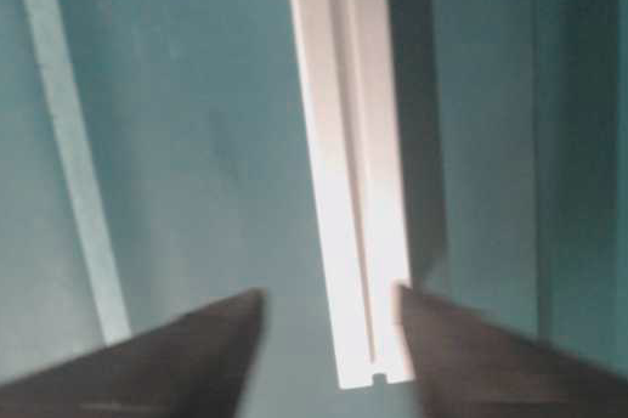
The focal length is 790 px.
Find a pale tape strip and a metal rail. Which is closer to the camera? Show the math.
Pale tape strip: pixel (77, 180), depth ≈ 31.3 cm
Metal rail: pixel (351, 192), depth ≈ 25.9 cm
Comparison: 25.9 < 31.3
Closer: metal rail
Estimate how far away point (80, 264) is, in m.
0.326
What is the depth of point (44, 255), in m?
0.324
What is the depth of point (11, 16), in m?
0.289
